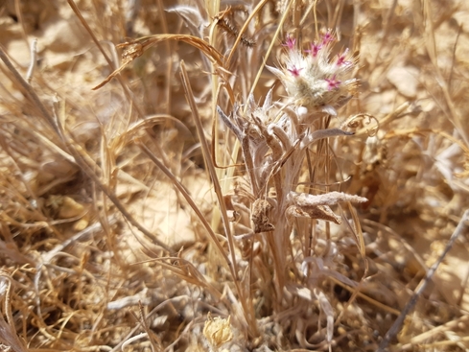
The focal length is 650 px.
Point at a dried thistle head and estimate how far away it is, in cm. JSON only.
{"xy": [316, 74], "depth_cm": 17.8}
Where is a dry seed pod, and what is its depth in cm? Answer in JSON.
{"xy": [261, 216], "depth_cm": 18.0}
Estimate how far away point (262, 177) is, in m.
0.188
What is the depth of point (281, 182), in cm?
19.4
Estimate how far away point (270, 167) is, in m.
0.185
